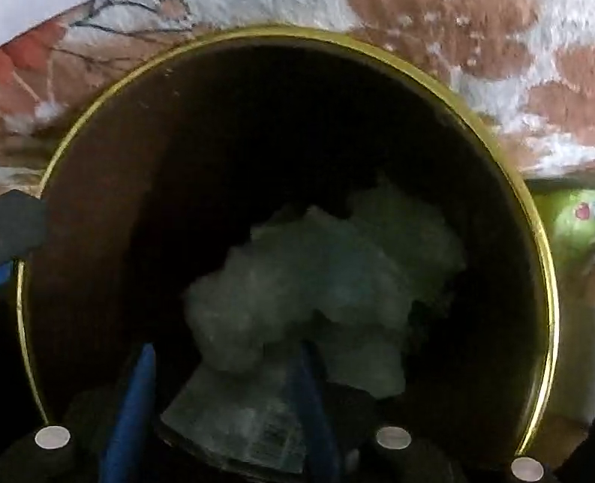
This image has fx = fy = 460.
How far off is pixel x=577, y=385 from whoever took this picture? Tell me briefly.
Answer: About 29.5 centimetres.
Which is nearer to the camera, would you say: pixel x=217, y=289 or pixel x=556, y=59? Answer in a sentence.
Answer: Pixel x=556, y=59 is closer to the camera.
From the camera, how far is pixel x=400, y=297? Answer in a sentence.
Answer: Its depth is about 32.3 centimetres.
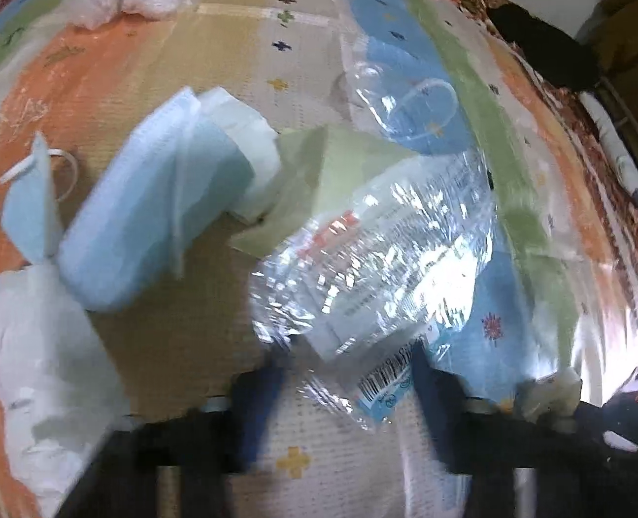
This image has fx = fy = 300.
How far off is pixel x=91, y=256 from whoever took this picture? Tell me briefly.
Answer: About 7.6 centimetres.
Which is nearer to the camera, would you say: pixel x=385, y=328 or pixel x=211, y=253? Answer in a sentence.
Answer: Pixel x=385, y=328 is closer to the camera.
From the camera, how far is pixel x=152, y=191? Answer in a sentence.
Answer: Its depth is about 9.8 centimetres.
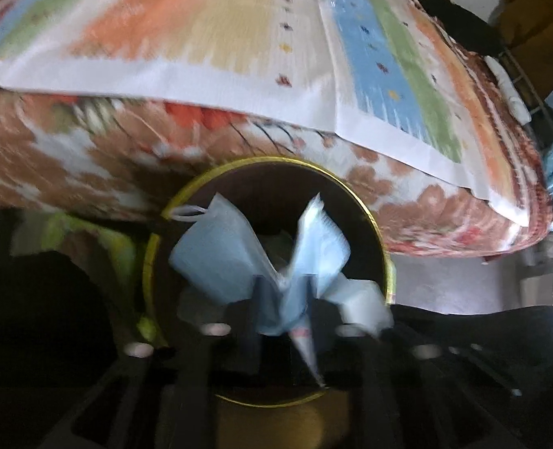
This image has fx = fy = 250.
How far off is pixel x=282, y=82 from whoever took this picture? Tell me briefly.
Answer: About 20.4 centimetres.
Which is nearer to the camera, would you say: pixel x=190, y=140 or pixel x=462, y=244? Answer in a sentence.
Answer: Pixel x=190, y=140 is closer to the camera.
From the camera, how far is pixel x=464, y=51? Answer in a sentence.
Answer: Its depth is about 66.8 centimetres.
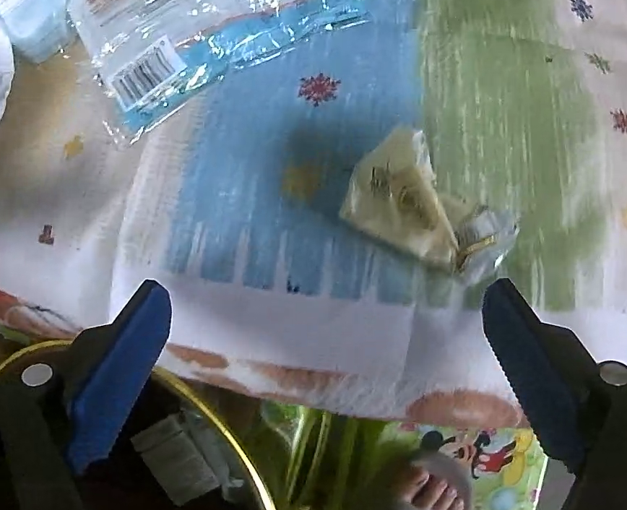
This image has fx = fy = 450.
How far off is pixel x=274, y=110 from whoever took this picture? Tell me briefly.
Answer: About 23.4 centimetres.
From the camera, how far is pixel x=245, y=201? Answer in a sentence.
Answer: Its depth is about 22.0 centimetres.
